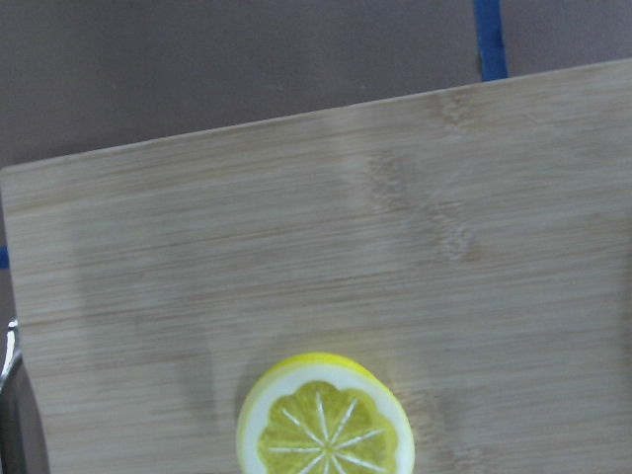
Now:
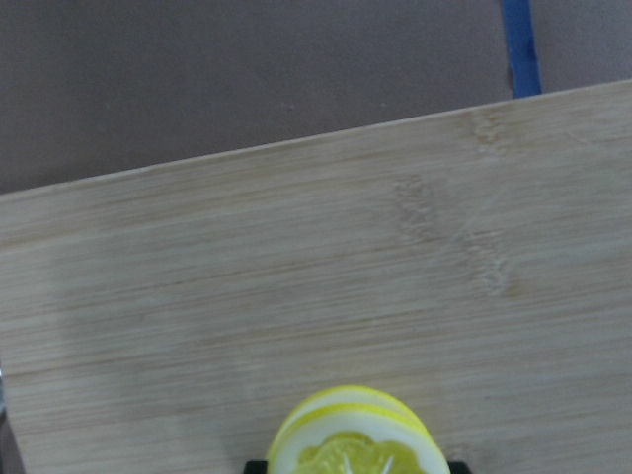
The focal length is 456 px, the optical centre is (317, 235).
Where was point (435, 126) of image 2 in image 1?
[406, 107]
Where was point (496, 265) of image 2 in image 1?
[458, 232]
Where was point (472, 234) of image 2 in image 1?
[437, 204]
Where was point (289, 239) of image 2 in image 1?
[274, 207]
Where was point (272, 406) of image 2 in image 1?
[256, 355]
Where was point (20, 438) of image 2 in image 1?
[34, 380]
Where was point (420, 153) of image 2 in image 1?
[392, 131]
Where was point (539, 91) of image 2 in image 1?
[505, 76]
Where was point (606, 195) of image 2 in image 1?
[559, 170]
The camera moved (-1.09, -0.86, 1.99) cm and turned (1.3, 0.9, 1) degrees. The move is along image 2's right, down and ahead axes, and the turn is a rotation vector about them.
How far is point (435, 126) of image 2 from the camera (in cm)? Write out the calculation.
Same point in image 1: (406, 107)
Lens distortion: small
With the camera's turn undone = (406, 107) rotated by (-1.3, -0.9, -1) degrees = (396, 117)
Shift in x = 396 - 435 = -39 px
Pixels from centre = 396 - 317 = 79 px
Depth = (focal length · move right - pixels from centre · move ahead) / shift = (456 · (-1.09) - 79 · 1.99) / (-39) = (-497.04 - 157.21) / (-39) = -654.25 / (-39) = 16.8 cm
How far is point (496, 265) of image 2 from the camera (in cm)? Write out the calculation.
Same point in image 1: (458, 232)
Lens distortion: small
With the camera's turn undone = (458, 232) rotated by (-1.3, -0.9, -1) degrees = (450, 240)
Shift in x = 450 - 496 = -46 px
Pixels from centre = 450 - 317 = 133 px
Depth = (focal length · move right - pixels from centre · move ahead) / shift = (456 · (-1.09) - 133 · 1.99) / (-46) = (-497.04 - 264.67) / (-46) = -761.71 / (-46) = 16.6 cm
